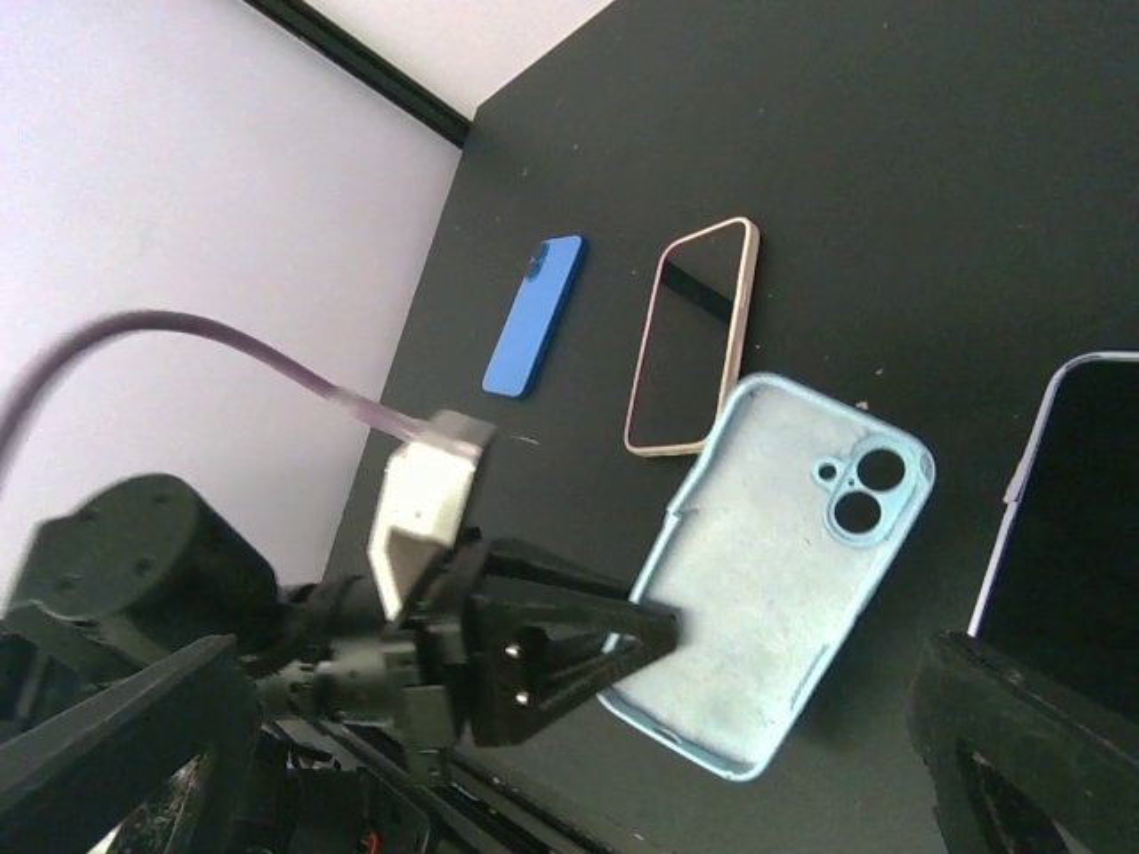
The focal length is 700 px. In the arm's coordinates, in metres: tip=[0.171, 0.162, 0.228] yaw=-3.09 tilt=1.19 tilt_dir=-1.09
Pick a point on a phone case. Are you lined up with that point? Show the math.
Phone case: at (769, 586)
Where the gripper would land, going straight down: (1081, 776)
Error right in the image ≈ -0.061 m
Error up in the image ≈ 0.063 m
Image right, in the arm's axes = (cos(yaw), sin(yaw)) = (cos(-3.09), sin(-3.09)) = (-0.999, -0.052)
Image up, in the arm's axes = (-sin(yaw), cos(yaw)) = (0.052, -0.999)
Move = error right × image right + error up × image up = -0.061 × (-0.999, -0.052) + 0.063 × (0.052, -0.999) = (0.064, -0.060) m
New position = tip + move = (0.171, 0.162) + (0.064, -0.060) = (0.235, 0.102) m
Distance to move = √(0.064² + (-0.060)²) = 0.088 m
Lined up (within 0.02 m)? 0.088 ≥ 0.02, so no
